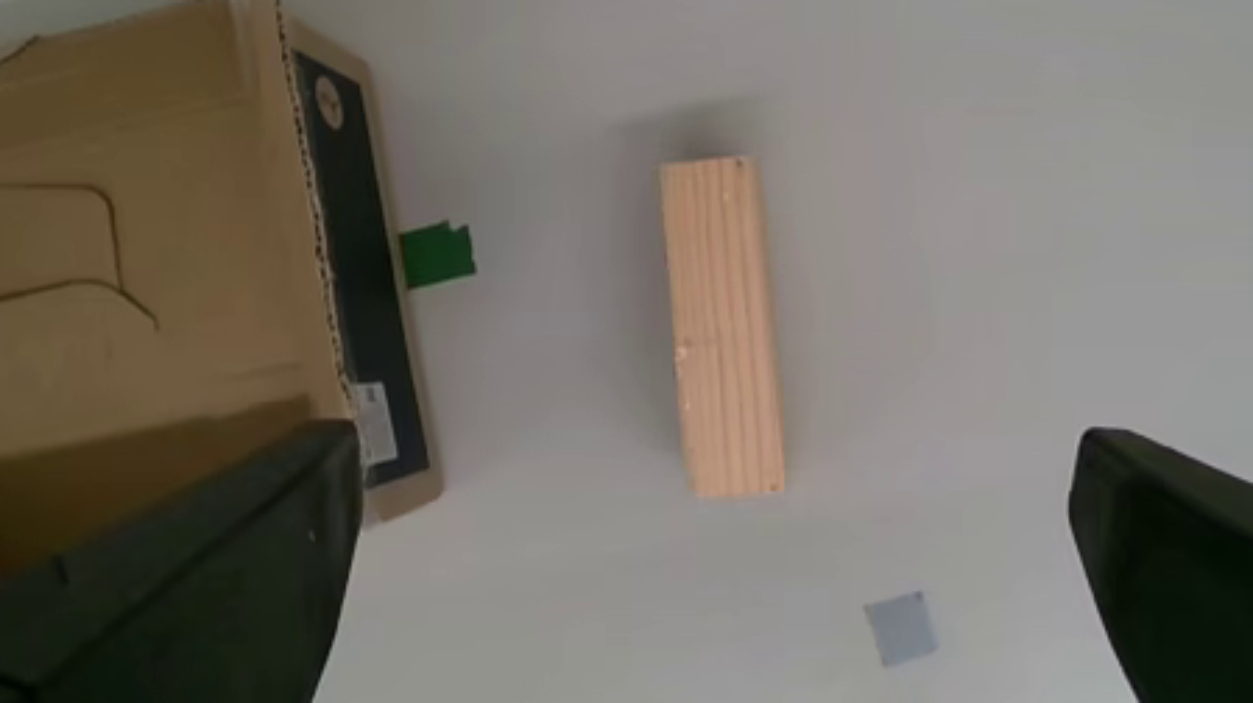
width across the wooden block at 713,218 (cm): 3
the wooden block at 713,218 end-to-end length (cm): 12
